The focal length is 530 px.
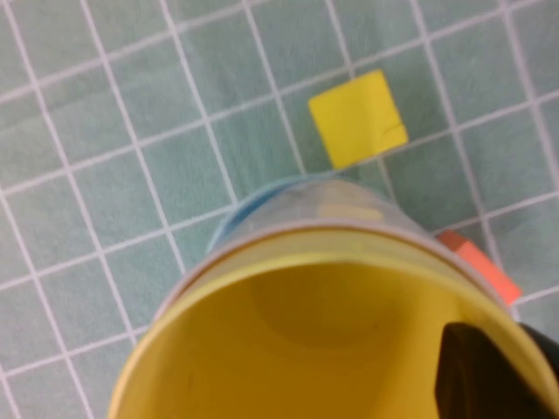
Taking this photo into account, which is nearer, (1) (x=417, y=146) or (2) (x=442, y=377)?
(2) (x=442, y=377)

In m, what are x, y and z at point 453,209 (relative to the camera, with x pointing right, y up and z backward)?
(0.099, 0.004, -0.290)

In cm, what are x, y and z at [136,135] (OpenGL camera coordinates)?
(-7.7, 4.6, -29.8)

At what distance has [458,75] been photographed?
11.15 inches

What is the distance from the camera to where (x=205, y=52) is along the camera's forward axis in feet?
0.950

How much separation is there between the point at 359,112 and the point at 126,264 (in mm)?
157

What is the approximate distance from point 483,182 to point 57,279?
24.8 centimetres

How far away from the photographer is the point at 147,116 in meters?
0.296

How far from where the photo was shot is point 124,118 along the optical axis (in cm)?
29.8

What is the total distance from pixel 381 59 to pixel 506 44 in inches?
2.57

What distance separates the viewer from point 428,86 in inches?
11.21

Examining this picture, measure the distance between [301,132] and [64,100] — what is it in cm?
13.5

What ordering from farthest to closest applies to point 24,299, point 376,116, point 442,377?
point 24,299 > point 376,116 > point 442,377

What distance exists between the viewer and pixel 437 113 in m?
0.286

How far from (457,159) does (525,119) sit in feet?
0.132

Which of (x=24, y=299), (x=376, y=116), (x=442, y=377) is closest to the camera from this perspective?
(x=442, y=377)

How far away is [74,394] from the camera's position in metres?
0.321

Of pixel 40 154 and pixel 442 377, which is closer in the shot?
pixel 442 377

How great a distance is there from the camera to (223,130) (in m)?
0.294

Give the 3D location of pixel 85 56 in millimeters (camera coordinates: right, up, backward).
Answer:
(-104, 89, -295)

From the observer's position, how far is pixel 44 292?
1.029 ft

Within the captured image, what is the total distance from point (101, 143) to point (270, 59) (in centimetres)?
10.6
